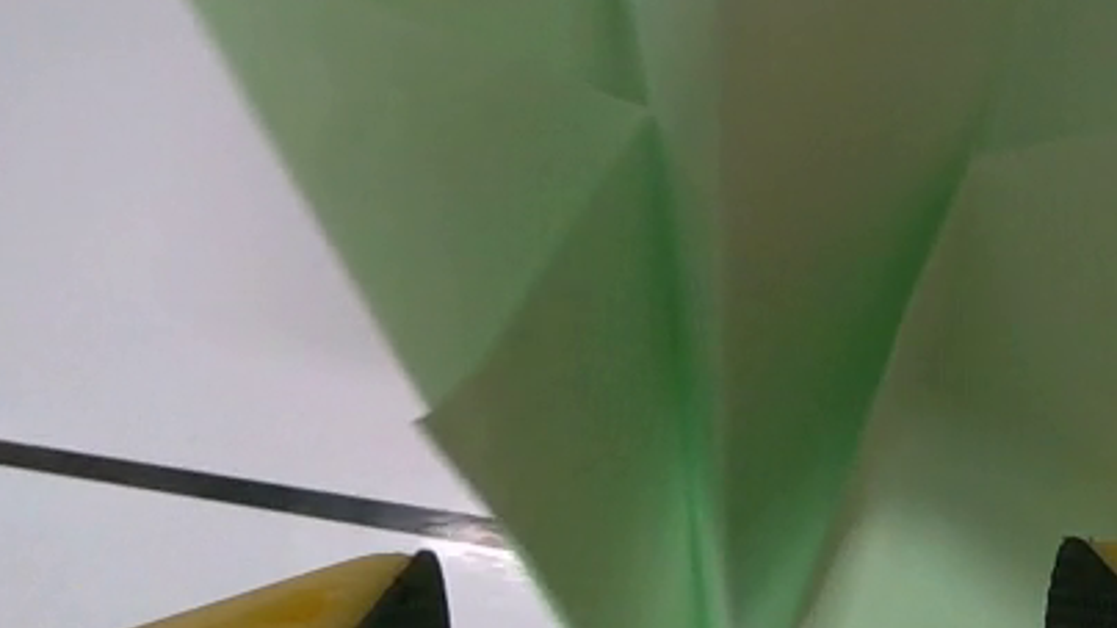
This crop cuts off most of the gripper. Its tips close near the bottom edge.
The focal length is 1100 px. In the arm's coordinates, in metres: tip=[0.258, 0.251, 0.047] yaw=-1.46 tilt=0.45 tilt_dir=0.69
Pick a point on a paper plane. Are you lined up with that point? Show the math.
Paper plane: pixel (781, 81)
Going straight down, the gripper lands at: (804, 504)
Offset right in the image ≈ -0.002 m
Offset up in the image ≈ 0.045 m
Image right, in the arm's axes = (cos(yaw), sin(yaw)) = (cos(-1.46), sin(-1.46)) = (0.111, -0.994)
Image up, in the arm's axes = (-sin(yaw), cos(yaw)) = (0.994, 0.111)
Move = offset right × image right + offset up × image up = -0.002 × (0.111, -0.994) + 0.045 × (0.994, 0.111) = (0.045, 0.007) m
Target = tip + move = (0.258, 0.251) + (0.045, 0.007) = (0.303, 0.258) m
Distance to move = √(0.045² + 0.007²) = 0.046 m
Lined up (within 0.02 m)? 0.046 ≥ 0.02, so no
